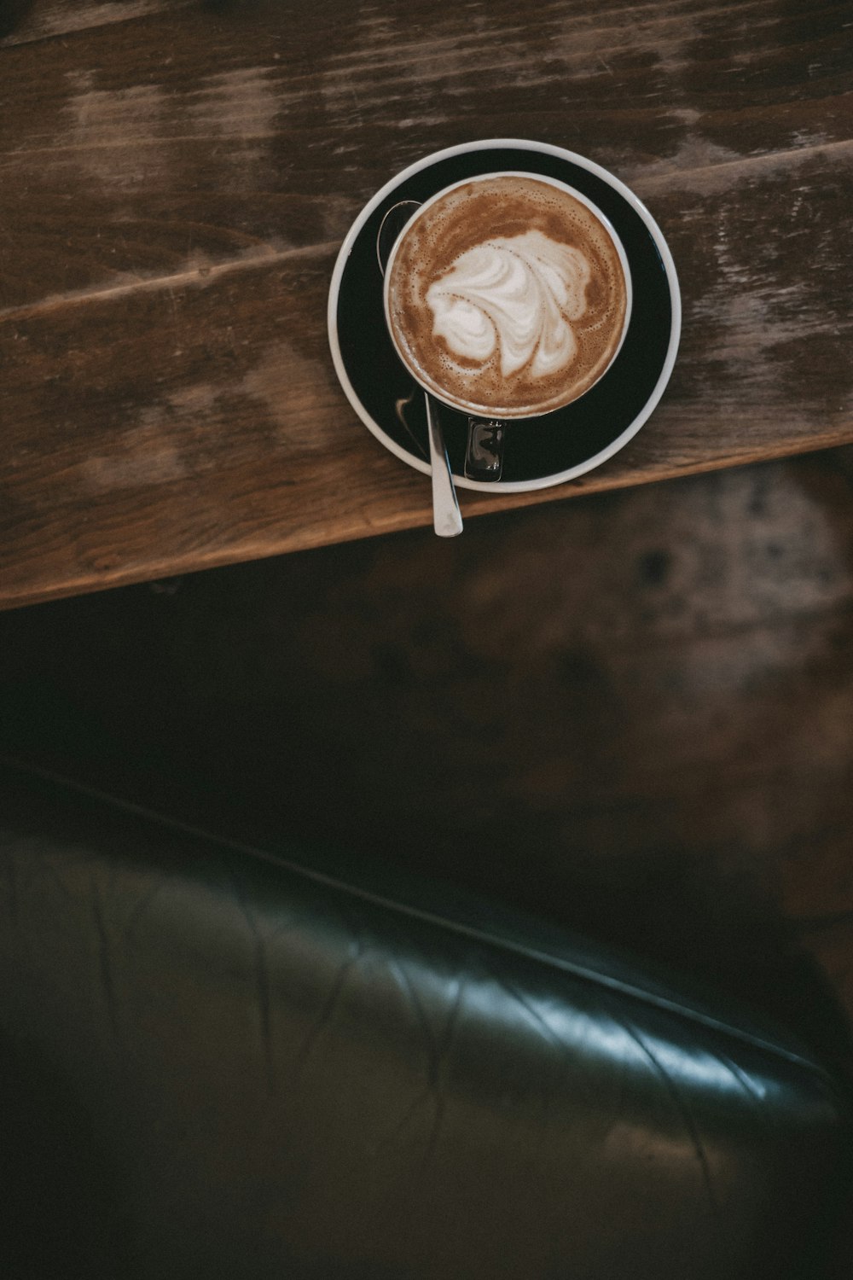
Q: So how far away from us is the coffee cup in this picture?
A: approx. 40.7 centimeters
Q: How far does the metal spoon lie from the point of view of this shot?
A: approx. 42.1 centimeters
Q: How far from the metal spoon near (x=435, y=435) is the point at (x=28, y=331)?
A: approx. 19.2 centimeters
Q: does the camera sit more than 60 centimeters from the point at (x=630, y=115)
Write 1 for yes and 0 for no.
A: 0
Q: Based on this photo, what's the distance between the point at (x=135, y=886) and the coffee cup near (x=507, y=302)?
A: approx. 31.0 centimeters
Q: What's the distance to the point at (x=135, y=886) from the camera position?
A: approx. 48.1 centimeters
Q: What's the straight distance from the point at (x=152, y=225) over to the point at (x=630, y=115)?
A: approx. 21.3 centimeters
